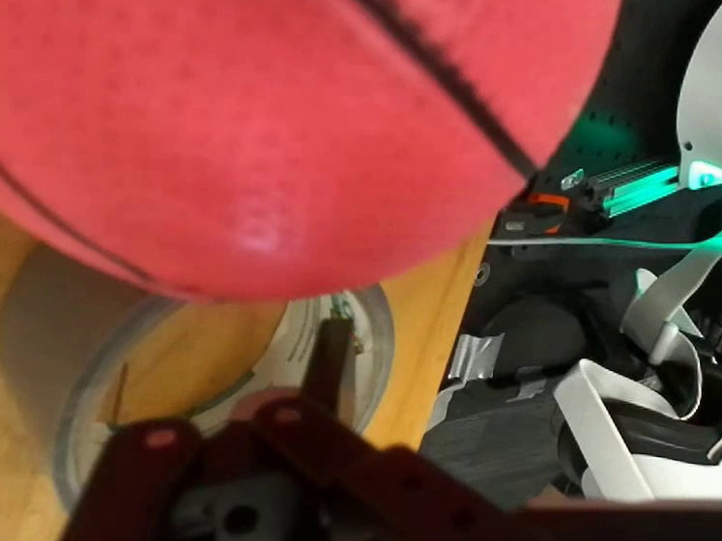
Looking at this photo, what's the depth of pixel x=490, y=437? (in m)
Depth: 0.630 metres.
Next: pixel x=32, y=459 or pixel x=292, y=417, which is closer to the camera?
Looks like pixel x=292, y=417.
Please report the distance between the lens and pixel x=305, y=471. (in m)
That's 0.102 metres.
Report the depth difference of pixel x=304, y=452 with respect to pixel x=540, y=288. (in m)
Just about -0.457 metres.
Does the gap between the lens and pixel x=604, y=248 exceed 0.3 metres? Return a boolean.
True
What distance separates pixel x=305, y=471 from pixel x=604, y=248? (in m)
Roughly 0.512 metres in a straight line.
